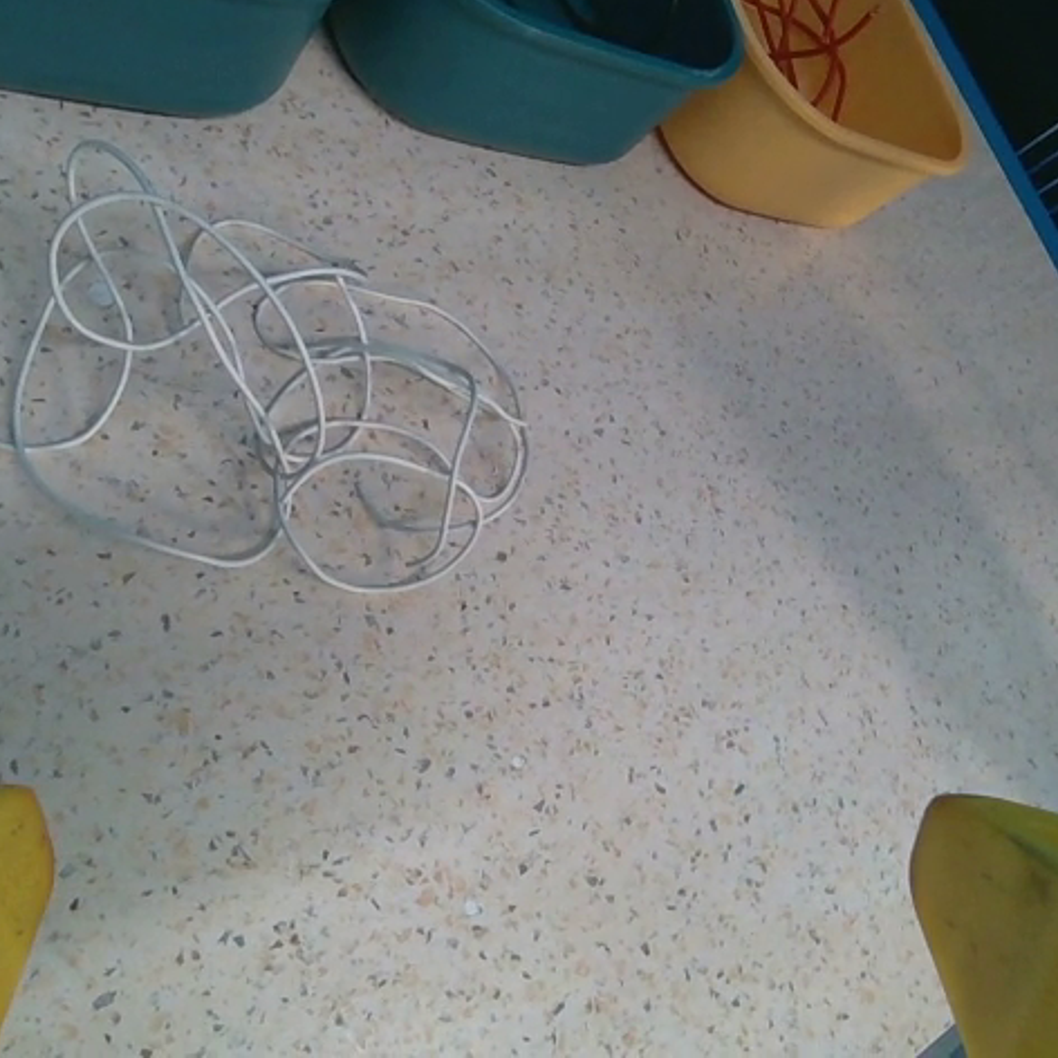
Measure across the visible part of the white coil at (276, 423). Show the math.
Physical size ≈ 13.8 cm
Opposite edges: (44, 307), (483, 527)
Size in the image = sqrt((483 - 44)^2 + (527 - 307)^2) = 491 px
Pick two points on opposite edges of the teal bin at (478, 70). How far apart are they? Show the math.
Physical size ≈ 14.2 cm
Opposite edges: (353, 72), (731, 72)
Size in the image = 731 - 353 = 378 px
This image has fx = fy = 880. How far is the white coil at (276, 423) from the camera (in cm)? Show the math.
Depth = focal length * physical size / size in the image = 880 * 13.8 / 491 = 24.7 cm
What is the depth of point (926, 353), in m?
0.465
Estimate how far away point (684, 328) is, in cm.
36.5
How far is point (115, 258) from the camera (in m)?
0.245
